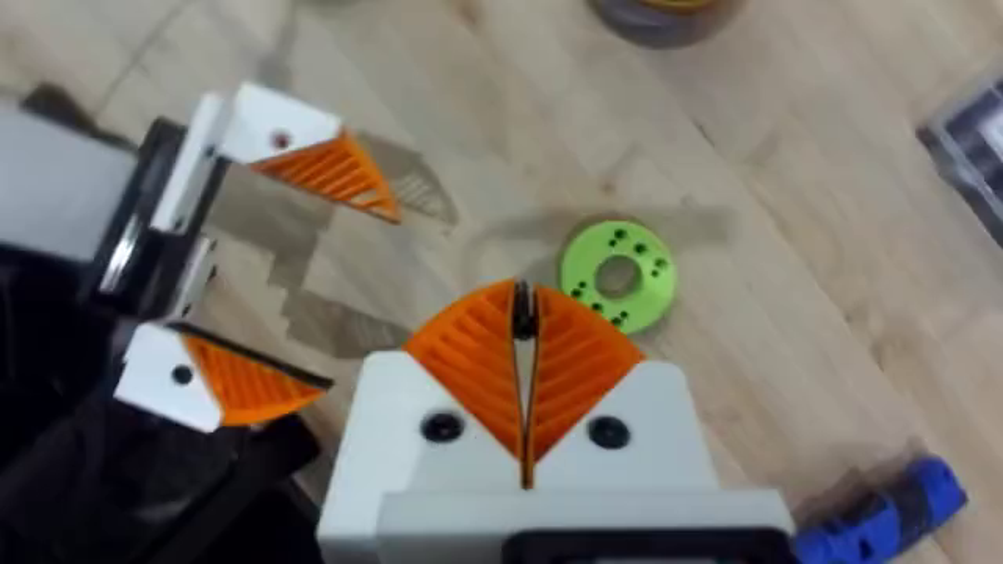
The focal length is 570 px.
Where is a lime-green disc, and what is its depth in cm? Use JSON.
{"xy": [607, 240], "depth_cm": 43.9}
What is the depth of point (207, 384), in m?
0.287
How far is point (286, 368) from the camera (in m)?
0.298
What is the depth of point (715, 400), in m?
0.469
